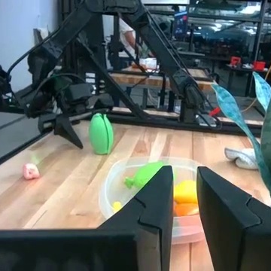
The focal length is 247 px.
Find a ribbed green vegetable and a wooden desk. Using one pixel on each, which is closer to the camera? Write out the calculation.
Ribbed green vegetable: pixel (101, 133), depth ~ 51.9 cm
Wooden desk: pixel (26, 218), depth ~ 34.2 cm
Compare the depths: 34.2 < 51.9
Answer: wooden desk
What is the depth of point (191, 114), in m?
0.738
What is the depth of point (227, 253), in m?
0.073
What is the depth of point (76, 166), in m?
0.487
